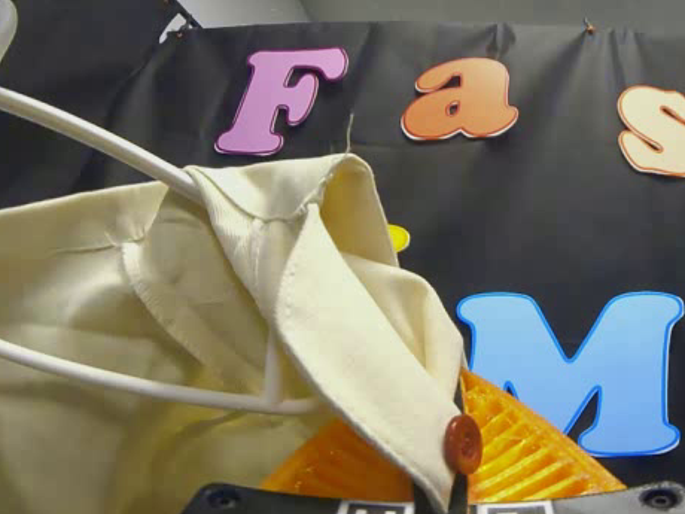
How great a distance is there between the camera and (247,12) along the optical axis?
1.802m

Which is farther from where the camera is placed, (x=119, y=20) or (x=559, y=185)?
(x=119, y=20)

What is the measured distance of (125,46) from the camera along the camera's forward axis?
101.3 centimetres

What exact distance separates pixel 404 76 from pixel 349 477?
91.8cm

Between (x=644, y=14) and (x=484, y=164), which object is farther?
(x=644, y=14)

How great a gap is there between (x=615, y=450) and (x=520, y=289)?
0.312 m

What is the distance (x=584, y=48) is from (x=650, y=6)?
1.256 metres

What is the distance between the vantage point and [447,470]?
92 mm

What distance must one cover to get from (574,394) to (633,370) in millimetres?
93

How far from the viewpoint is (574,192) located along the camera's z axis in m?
0.691

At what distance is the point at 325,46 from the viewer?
0.962m

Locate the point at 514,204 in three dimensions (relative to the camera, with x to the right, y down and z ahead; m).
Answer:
(0.272, -0.089, 0.720)

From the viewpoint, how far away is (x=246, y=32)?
3.480 feet

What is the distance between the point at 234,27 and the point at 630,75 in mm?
959

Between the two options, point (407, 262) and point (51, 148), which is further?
point (51, 148)

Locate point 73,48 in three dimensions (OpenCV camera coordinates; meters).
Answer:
(-0.643, -0.477, 0.875)

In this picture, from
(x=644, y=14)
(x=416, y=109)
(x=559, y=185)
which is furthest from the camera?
(x=644, y=14)

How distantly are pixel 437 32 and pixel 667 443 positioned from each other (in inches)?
38.79

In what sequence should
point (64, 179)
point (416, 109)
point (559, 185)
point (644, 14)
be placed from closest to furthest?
point (559, 185), point (416, 109), point (64, 179), point (644, 14)

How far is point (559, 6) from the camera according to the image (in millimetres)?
1649

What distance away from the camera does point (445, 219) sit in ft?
2.464

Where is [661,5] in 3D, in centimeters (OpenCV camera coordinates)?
(132.8, -117.0, 141.8)

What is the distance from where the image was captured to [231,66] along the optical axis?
1.023m
